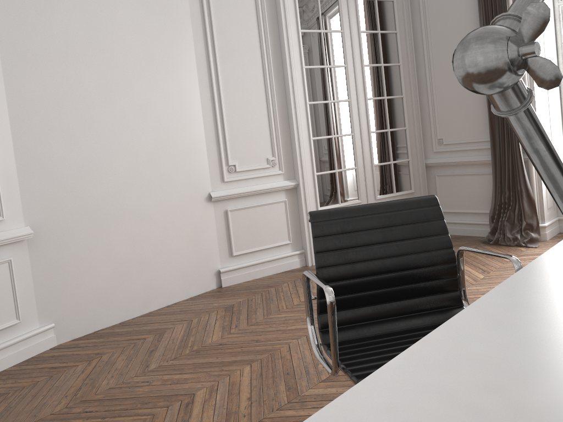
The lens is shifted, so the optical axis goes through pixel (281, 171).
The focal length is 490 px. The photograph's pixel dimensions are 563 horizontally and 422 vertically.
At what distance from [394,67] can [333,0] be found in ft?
3.11

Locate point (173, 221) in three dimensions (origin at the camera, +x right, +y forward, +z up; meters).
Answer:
(-0.86, 3.86, -0.40)

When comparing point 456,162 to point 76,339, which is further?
point 456,162

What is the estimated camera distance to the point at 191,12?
4.04 m

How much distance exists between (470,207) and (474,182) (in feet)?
0.88

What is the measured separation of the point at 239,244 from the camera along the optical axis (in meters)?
4.24

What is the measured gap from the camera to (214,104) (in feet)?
13.6

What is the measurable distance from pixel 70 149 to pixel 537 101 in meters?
3.99

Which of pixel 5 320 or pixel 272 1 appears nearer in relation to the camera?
pixel 5 320

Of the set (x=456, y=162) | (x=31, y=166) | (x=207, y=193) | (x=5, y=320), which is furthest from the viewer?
(x=456, y=162)

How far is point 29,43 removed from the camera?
3.17 meters

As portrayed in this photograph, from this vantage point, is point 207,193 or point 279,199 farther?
point 279,199

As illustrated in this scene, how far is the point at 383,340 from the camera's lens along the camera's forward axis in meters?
1.53

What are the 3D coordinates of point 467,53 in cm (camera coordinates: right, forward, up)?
(9, 24, 6)

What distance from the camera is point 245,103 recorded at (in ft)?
14.0

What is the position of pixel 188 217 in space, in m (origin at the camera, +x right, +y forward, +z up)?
(-0.76, 3.96, -0.37)

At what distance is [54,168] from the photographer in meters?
3.25

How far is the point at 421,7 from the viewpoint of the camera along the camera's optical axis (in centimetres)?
509

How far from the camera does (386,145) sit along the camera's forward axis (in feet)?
16.3

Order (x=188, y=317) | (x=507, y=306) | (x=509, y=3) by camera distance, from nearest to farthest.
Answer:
(x=507, y=306)
(x=188, y=317)
(x=509, y=3)

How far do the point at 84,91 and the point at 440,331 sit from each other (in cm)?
308

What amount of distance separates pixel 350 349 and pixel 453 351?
0.63m

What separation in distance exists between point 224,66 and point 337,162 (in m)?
1.41
